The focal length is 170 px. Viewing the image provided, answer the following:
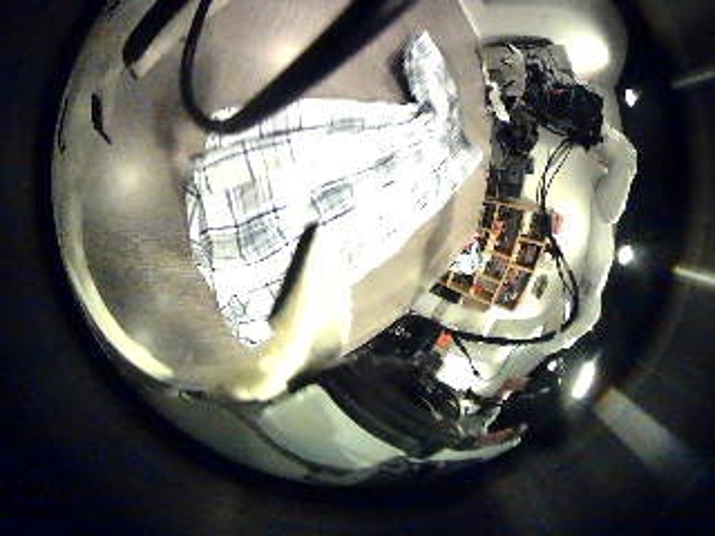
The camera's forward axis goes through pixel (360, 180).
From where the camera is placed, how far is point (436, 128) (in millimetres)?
250

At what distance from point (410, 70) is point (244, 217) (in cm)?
23.9

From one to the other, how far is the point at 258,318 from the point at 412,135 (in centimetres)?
24.9

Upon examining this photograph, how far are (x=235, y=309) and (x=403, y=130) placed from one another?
23.7 cm

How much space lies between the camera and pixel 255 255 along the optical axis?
0.332 feet

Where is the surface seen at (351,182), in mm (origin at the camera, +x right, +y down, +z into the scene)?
(-7, 1, 144)

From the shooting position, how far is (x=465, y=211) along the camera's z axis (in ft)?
1.876

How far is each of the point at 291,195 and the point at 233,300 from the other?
0.327ft

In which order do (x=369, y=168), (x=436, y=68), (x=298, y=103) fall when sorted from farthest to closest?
(x=436, y=68)
(x=369, y=168)
(x=298, y=103)

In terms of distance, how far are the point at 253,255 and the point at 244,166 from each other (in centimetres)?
6.2

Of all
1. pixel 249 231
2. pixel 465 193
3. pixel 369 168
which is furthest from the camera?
pixel 465 193

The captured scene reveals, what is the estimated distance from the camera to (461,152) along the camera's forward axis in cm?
33.9

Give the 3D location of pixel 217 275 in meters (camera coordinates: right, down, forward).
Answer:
(-0.101, 0.068, 0.086)

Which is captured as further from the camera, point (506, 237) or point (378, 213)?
point (506, 237)

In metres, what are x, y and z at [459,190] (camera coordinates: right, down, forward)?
(0.299, 0.031, 0.467)

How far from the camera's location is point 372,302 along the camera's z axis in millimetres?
266

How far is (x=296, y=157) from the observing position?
11.4 centimetres

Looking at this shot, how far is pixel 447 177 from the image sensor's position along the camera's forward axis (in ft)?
0.959

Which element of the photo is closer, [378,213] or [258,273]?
[258,273]

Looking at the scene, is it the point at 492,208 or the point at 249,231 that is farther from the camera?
the point at 492,208

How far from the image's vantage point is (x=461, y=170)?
1.067ft

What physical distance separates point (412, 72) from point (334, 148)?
157 millimetres

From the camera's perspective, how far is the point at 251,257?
0.326ft
